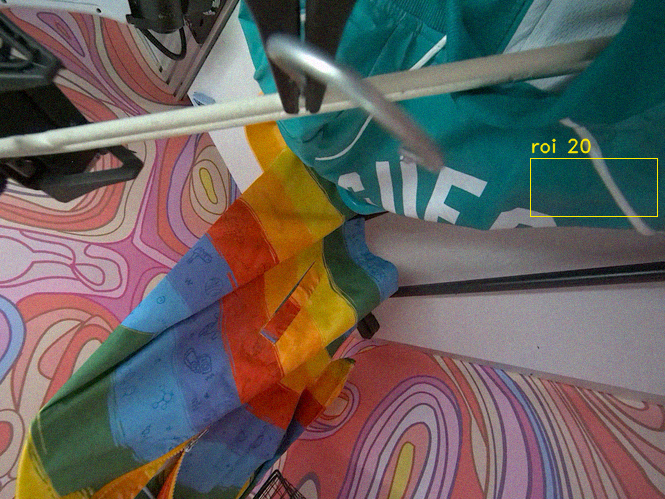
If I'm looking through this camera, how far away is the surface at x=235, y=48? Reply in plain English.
Approximately 50.6 centimetres.
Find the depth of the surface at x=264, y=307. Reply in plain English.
It's about 34.9 centimetres away.
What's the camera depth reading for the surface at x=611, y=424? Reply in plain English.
Roughly 43.5 centimetres.
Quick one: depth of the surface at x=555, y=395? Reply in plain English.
About 49.4 centimetres.
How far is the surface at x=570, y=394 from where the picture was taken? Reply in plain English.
Its depth is about 48.6 centimetres.
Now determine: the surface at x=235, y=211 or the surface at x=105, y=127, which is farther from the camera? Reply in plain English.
The surface at x=235, y=211 is further.
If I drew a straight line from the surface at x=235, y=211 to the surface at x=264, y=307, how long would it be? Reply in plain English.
Estimated: 11.9 centimetres.
